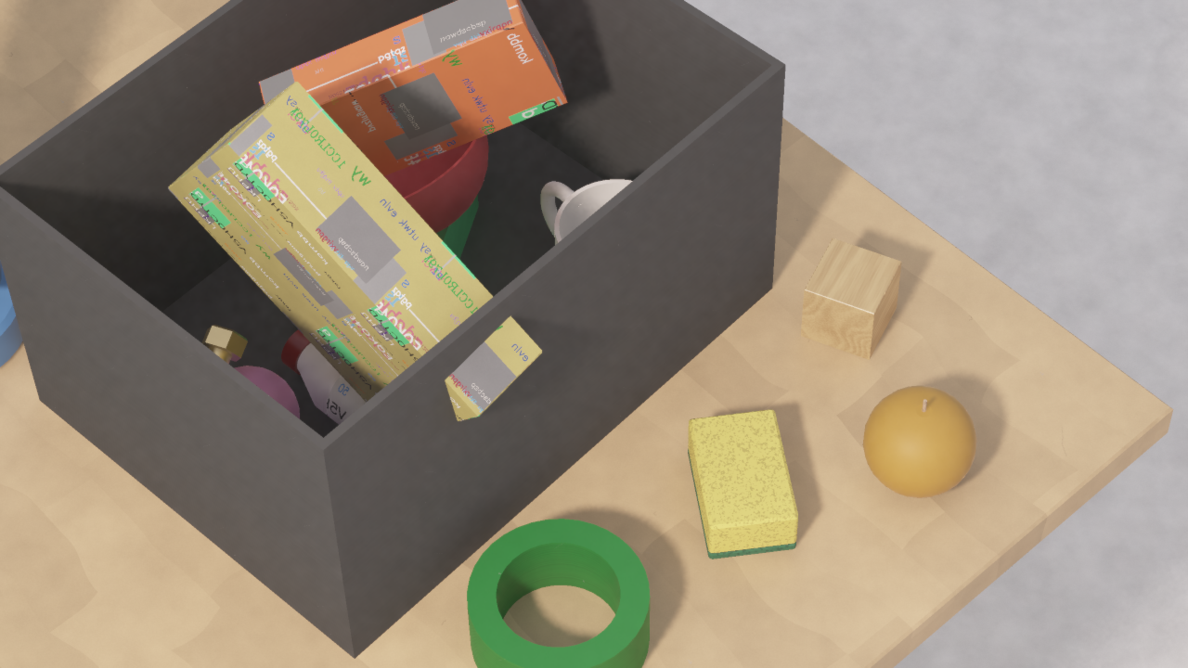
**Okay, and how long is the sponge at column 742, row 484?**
0.09 m

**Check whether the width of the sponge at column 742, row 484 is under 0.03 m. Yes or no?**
no

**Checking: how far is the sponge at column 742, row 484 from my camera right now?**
1.76 m

